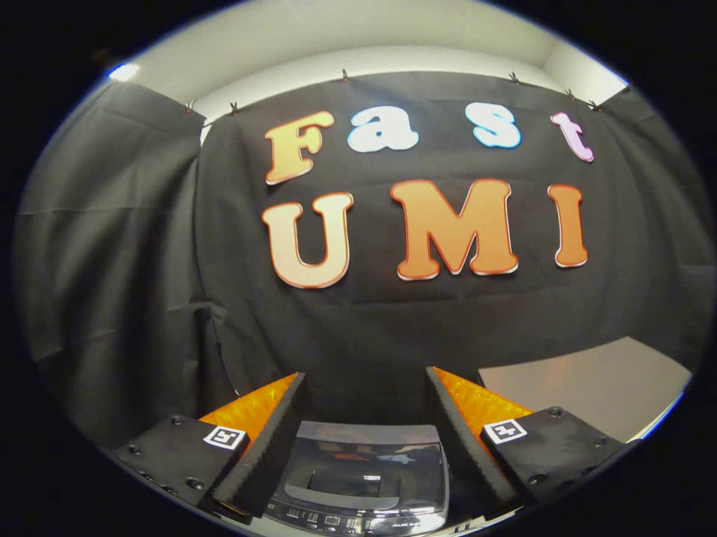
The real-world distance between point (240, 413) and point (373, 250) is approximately 664 mm.
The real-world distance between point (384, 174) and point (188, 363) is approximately 1022 mm.
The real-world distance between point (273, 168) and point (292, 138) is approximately 171 mm.
